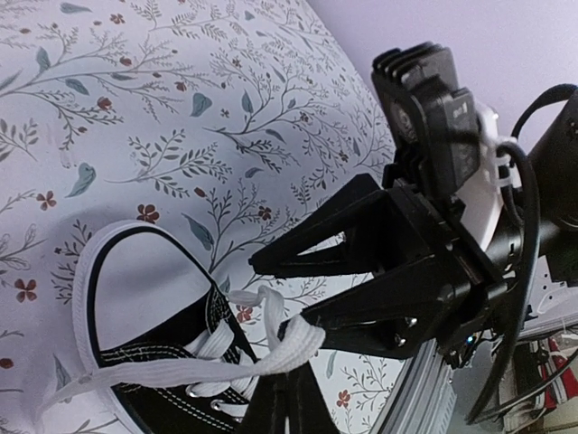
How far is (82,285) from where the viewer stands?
0.120 metres

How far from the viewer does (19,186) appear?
0.134 metres

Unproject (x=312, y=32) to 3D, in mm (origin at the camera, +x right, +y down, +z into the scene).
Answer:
(49, -345, 519)

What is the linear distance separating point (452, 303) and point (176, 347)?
125 millimetres

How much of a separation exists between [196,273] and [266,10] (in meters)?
0.454

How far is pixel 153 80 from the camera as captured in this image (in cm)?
23.1

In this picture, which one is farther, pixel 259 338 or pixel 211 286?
pixel 259 338

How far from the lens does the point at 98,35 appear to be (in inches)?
8.01

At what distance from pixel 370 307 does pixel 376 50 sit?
0.645m

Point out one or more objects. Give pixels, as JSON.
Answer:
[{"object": "white lace", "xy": [181, 371]}]

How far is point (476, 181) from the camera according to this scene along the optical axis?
11.5 centimetres

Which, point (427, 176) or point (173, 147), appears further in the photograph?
point (173, 147)

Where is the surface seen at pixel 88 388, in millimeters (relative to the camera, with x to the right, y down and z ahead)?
(-97, 87, 114)

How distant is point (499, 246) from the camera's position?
0.445 feet

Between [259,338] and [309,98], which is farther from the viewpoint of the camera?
[309,98]

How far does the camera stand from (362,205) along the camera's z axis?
0.154 metres

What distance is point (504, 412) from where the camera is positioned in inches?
20.71

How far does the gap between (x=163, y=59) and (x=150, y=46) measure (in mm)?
19
